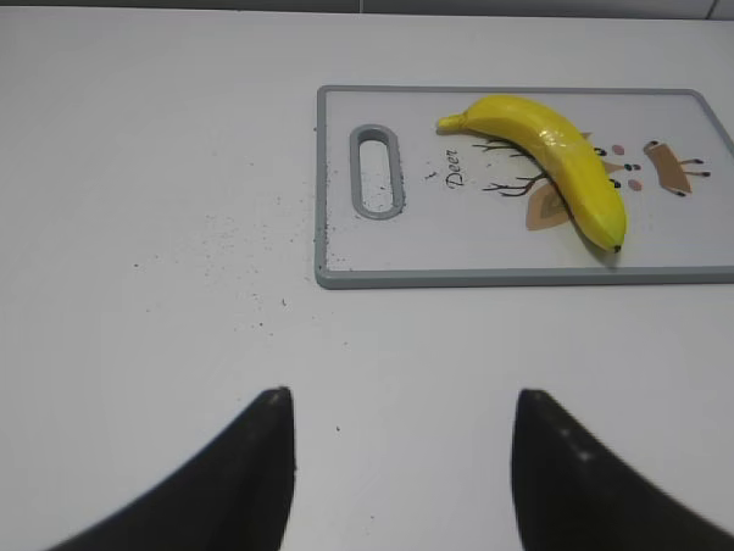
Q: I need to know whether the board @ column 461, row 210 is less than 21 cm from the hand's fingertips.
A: no
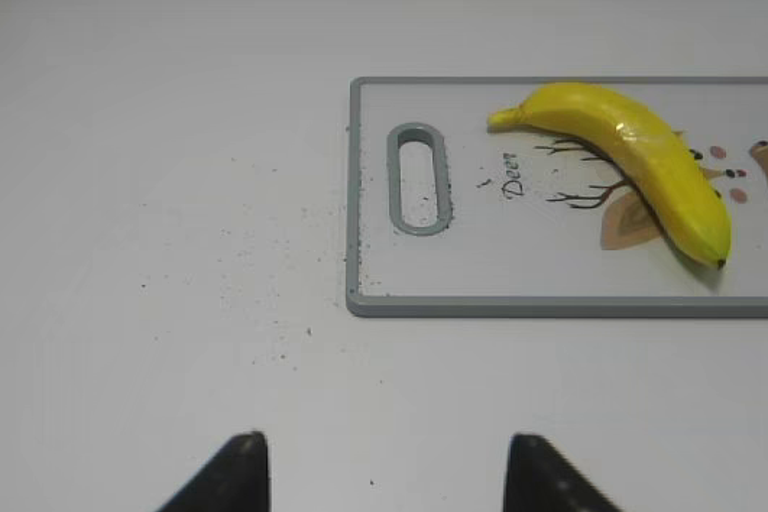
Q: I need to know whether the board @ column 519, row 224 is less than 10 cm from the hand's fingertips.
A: no
